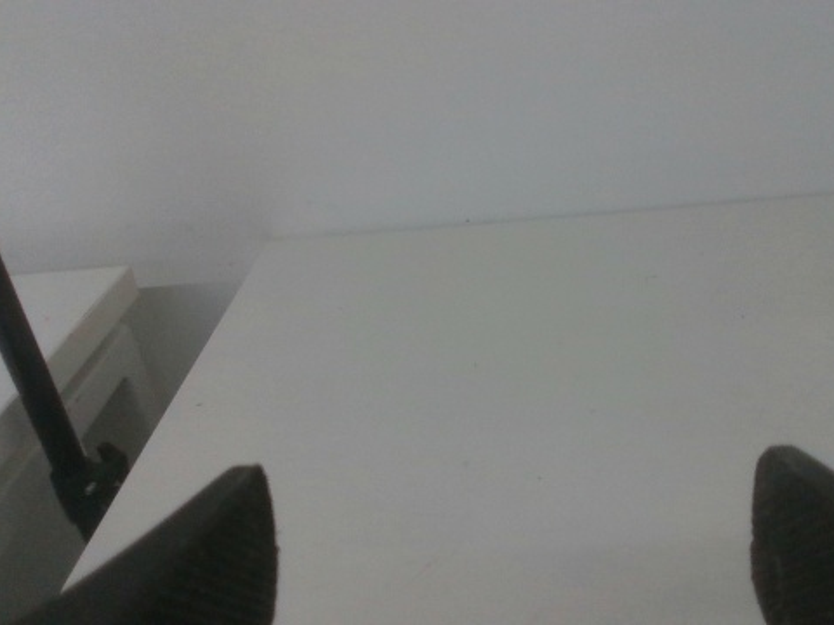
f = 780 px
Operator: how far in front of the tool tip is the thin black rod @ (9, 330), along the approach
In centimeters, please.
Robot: 29.6
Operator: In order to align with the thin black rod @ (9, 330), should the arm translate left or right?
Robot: left
